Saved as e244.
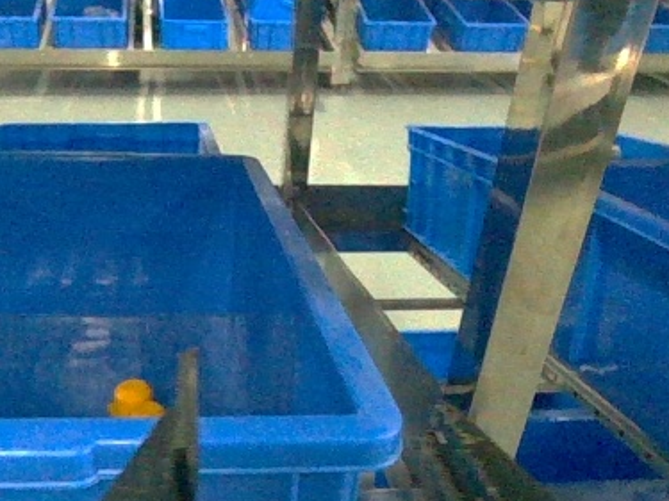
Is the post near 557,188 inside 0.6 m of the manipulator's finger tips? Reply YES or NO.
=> YES
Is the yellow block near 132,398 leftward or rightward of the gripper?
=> Left
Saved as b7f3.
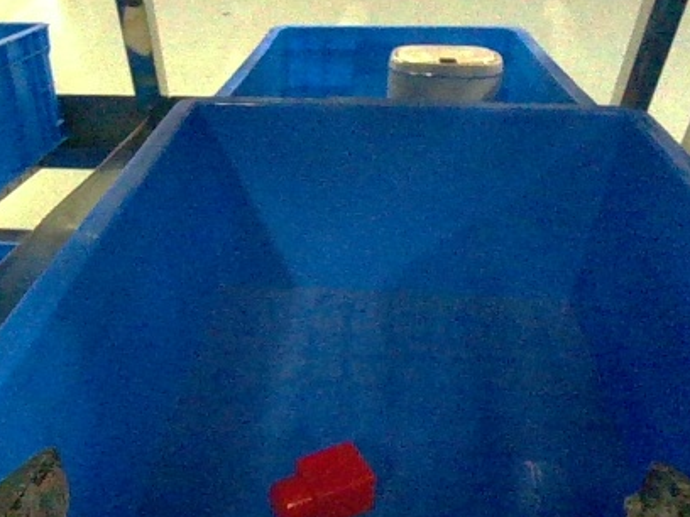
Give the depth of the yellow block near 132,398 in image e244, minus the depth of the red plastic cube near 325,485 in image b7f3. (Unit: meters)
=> 0.095 m
